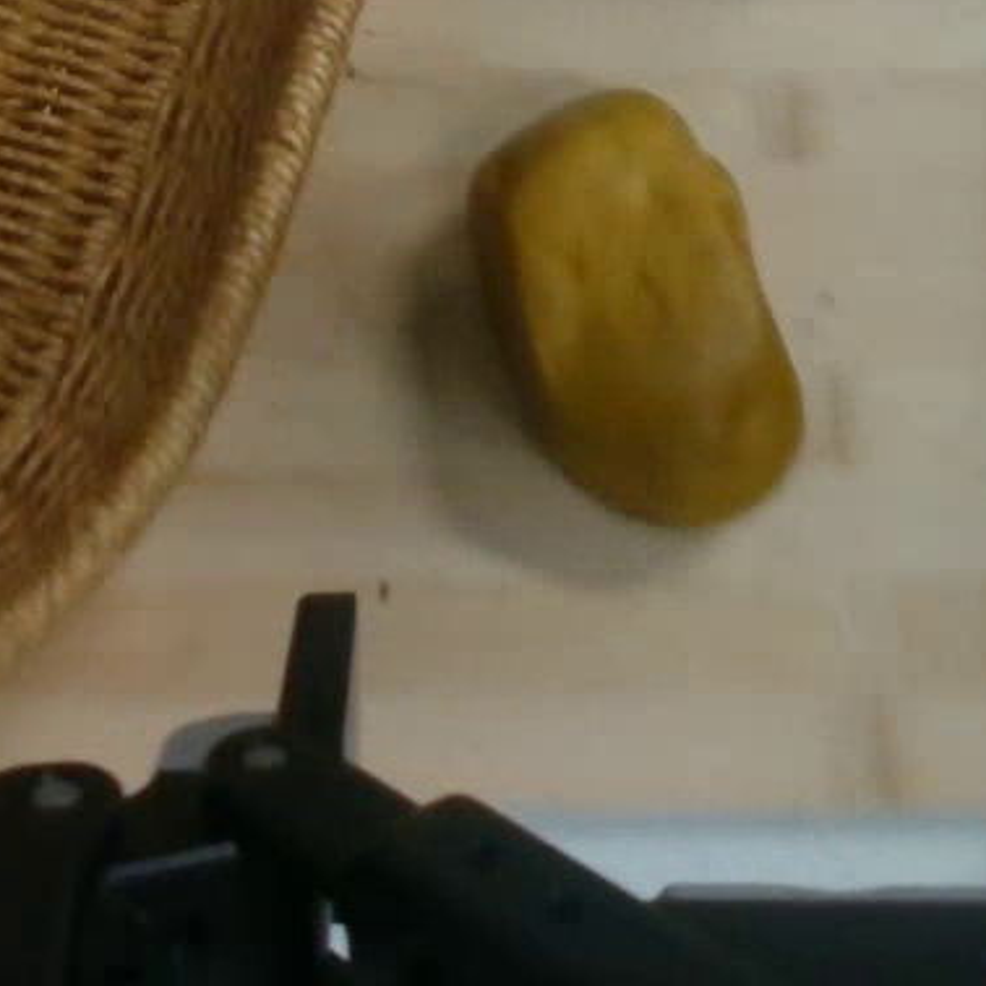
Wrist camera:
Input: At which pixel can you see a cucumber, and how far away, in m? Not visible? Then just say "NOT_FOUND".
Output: NOT_FOUND
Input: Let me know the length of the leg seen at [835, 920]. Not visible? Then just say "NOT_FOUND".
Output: NOT_FOUND
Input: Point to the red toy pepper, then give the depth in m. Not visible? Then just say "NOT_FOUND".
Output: NOT_FOUND
